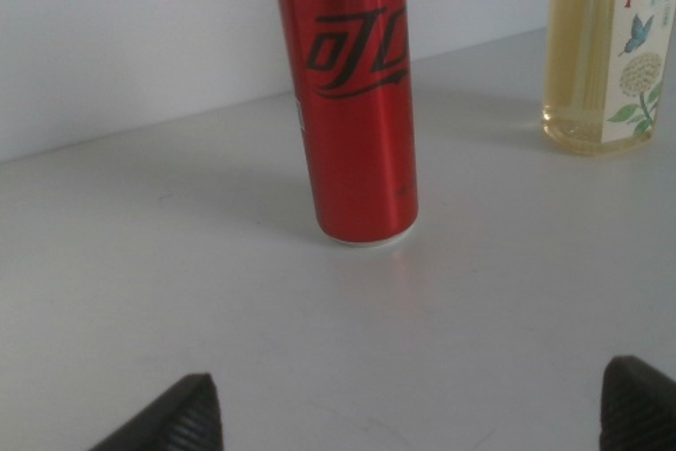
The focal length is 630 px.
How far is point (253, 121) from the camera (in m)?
0.484
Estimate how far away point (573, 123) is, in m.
0.397
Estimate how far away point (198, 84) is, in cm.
49.3
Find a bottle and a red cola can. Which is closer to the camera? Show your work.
Bottle: at (608, 34), depth: about 34.8 cm
Red cola can: at (345, 34), depth: about 25.5 cm
Comparison: 25.5 < 34.8
Answer: red cola can
